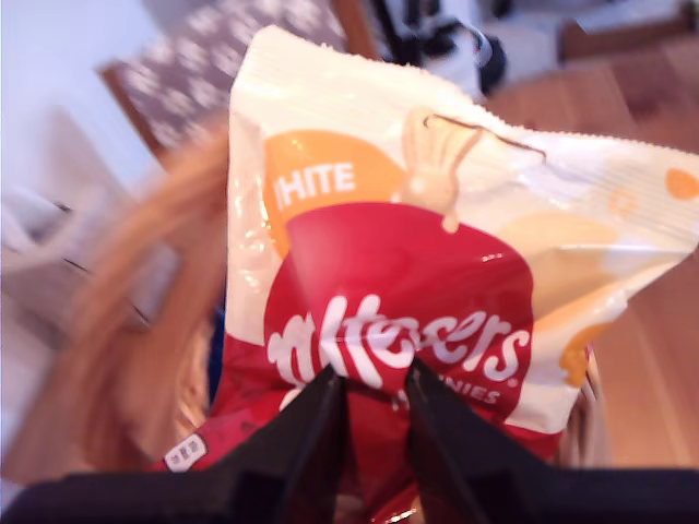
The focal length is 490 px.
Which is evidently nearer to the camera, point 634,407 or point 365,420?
point 365,420

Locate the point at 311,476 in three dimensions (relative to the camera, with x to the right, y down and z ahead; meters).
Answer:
(-0.008, 0.037, 0.089)

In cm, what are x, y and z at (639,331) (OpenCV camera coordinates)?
(18.0, 4.0, 31.7)

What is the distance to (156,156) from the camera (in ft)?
2.14

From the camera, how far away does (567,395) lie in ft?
0.41

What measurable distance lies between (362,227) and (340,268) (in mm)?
11

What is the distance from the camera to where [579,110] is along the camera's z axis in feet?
1.54

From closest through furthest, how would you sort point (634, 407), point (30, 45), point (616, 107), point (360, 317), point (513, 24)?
point (360, 317)
point (634, 407)
point (616, 107)
point (30, 45)
point (513, 24)

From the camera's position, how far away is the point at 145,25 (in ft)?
2.59

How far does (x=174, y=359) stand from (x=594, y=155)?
0.44 meters

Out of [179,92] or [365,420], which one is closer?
[365,420]

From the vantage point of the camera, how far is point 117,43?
724mm

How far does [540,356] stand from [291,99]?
0.09 meters

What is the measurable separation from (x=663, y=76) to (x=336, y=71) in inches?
17.60

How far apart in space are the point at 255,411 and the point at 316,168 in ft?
0.21

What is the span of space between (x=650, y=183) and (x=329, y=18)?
474 millimetres

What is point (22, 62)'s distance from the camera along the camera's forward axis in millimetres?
571

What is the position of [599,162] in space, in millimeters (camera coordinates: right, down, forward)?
(59, -26, 120)

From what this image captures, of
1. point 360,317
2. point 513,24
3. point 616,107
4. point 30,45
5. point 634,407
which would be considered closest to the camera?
point 360,317

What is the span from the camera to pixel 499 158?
0.397ft

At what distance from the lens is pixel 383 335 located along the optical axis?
0.394 feet

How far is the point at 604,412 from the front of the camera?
29.2 centimetres

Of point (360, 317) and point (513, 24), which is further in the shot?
point (513, 24)
